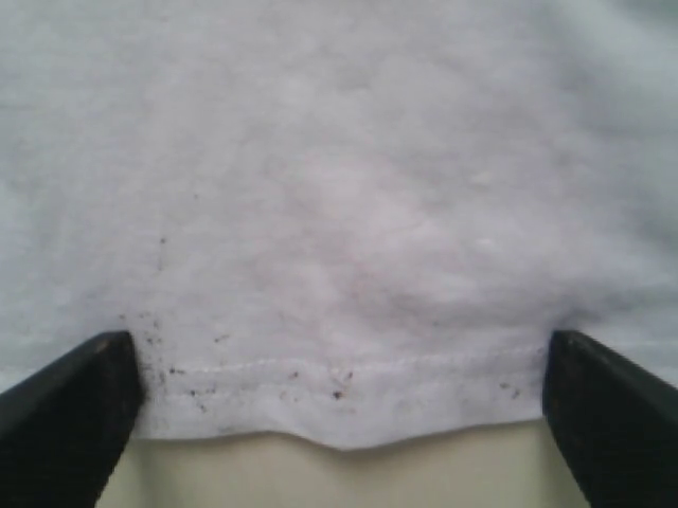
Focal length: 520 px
Please compare the stitched hem at (340, 376) and the point at (67, 413) and say which is nearer to the camera.

The point at (67, 413).

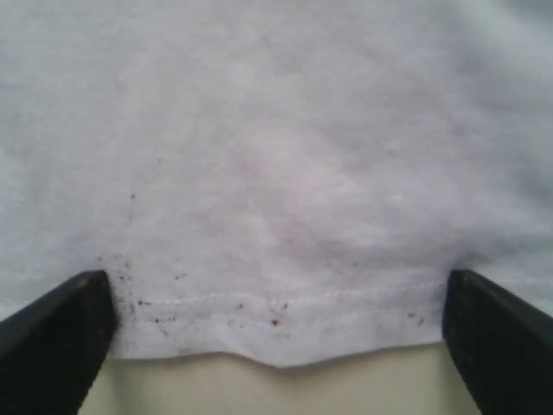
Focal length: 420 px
Please compare the stitched hem at (276, 311) and the point at (293, 60) and say which is nearer to the camera.

The point at (293, 60).

